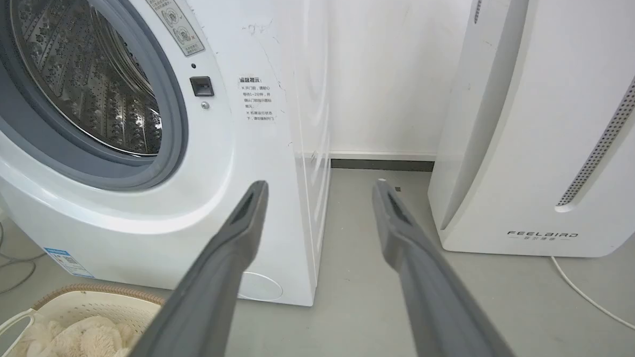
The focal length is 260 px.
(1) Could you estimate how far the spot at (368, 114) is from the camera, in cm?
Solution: The camera is 82 centimetres from the spot at (368, 114).
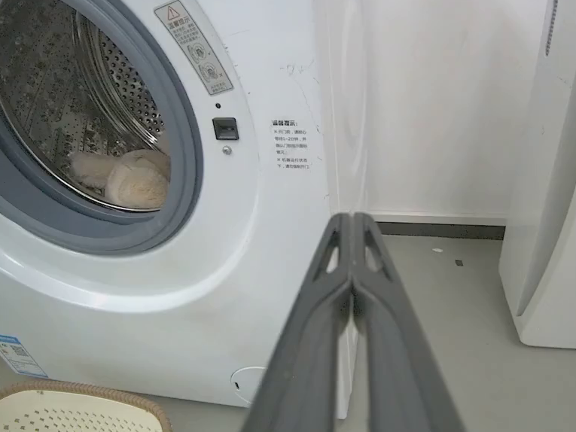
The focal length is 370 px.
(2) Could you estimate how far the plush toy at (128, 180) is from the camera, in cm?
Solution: The camera is 60 centimetres from the plush toy at (128, 180).
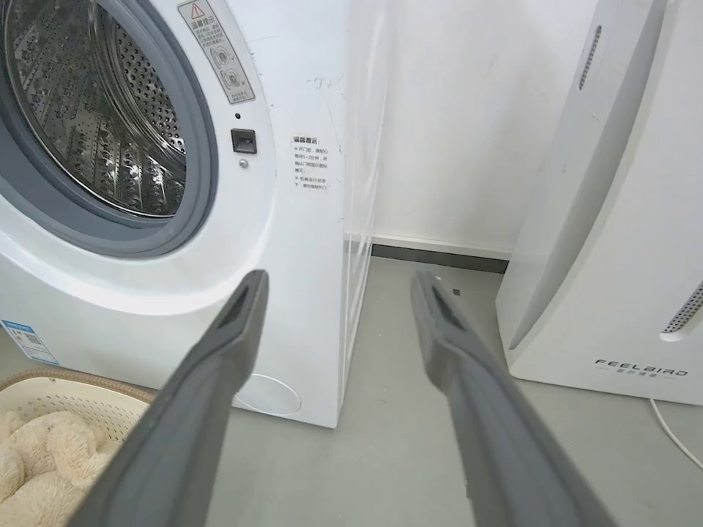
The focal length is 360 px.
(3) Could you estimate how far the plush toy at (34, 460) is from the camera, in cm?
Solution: The camera is 42 centimetres from the plush toy at (34, 460).
